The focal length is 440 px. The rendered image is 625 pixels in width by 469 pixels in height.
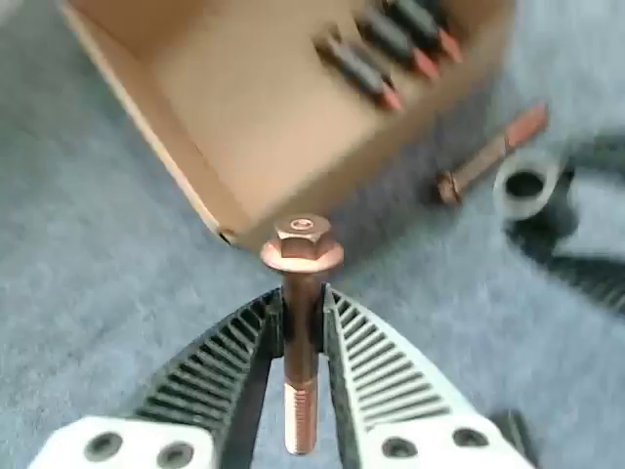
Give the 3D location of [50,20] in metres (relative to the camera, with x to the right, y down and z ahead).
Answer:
(-0.192, -0.158, 0.335)

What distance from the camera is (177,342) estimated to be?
272 millimetres

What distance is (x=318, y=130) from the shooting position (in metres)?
0.276

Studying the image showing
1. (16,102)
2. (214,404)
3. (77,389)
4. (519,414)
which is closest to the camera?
(214,404)

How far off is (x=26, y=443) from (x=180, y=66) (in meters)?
0.261

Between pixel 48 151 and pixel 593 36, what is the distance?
35.5 cm

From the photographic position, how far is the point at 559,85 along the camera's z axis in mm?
255

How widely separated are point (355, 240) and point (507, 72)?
13.3 cm

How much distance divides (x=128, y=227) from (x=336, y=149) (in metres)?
0.145

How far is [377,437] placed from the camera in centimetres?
7.2

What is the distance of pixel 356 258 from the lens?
0.863ft

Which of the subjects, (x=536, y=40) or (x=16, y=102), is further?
(x=16, y=102)

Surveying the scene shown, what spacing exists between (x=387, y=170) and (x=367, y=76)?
0.056m

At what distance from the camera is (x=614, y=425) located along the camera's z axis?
0.723ft

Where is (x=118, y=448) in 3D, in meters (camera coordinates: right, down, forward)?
(-0.030, 0.035, 0.071)

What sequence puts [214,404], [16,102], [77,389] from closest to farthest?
[214,404]
[77,389]
[16,102]

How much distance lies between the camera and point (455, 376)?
0.787 feet

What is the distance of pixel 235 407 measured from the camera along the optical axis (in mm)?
84

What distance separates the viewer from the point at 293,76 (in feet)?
0.937

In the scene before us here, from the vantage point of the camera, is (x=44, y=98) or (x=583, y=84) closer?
(x=583, y=84)

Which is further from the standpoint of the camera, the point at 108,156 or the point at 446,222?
the point at 108,156

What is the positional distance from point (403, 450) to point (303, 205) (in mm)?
167

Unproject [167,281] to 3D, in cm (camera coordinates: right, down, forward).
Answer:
(-8.7, 3.3, 28.1)
